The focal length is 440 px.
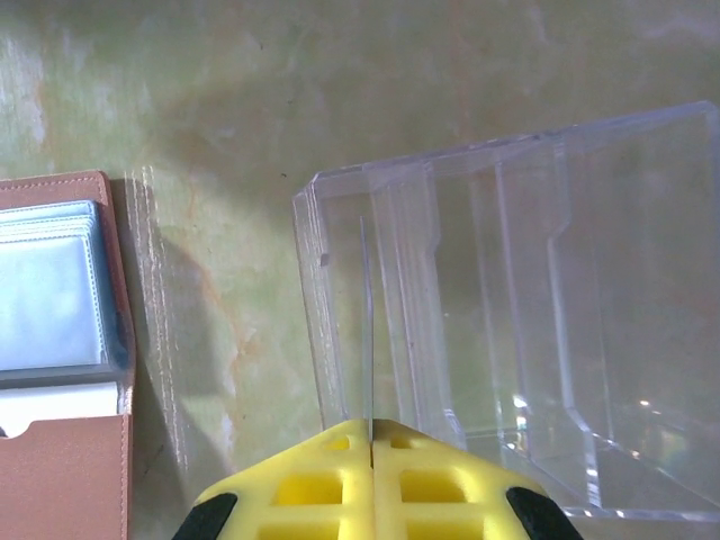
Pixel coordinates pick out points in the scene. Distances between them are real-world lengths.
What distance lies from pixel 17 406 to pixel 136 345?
53mm

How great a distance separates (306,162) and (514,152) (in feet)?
0.263

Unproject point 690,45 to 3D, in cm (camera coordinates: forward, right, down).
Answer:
(15.7, 11.9, -8.2)

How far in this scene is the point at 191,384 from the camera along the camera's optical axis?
18.5 centimetres

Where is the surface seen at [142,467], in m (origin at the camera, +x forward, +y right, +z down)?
(0.190, -0.097, 0.086)

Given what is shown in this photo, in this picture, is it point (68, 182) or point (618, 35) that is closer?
point (618, 35)

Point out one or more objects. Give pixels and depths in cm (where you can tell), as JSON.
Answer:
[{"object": "clear plastic tray", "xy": [529, 338]}, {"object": "card holder", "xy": [56, 450], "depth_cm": 17.7}, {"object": "thin credit card", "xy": [366, 315], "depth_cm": 17.4}]

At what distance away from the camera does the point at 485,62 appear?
0.540 feet

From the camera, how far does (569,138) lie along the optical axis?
0.164 meters

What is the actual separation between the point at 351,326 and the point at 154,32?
143mm

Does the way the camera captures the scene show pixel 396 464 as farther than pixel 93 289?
No

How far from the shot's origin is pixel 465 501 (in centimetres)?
6.6

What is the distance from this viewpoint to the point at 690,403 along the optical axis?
0.167 meters

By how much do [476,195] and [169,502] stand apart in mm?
184

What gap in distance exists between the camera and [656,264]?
0.164 meters

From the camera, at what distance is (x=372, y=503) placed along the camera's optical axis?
0.060 m

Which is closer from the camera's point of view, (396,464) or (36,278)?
(396,464)

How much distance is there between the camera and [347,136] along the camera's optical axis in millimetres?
171
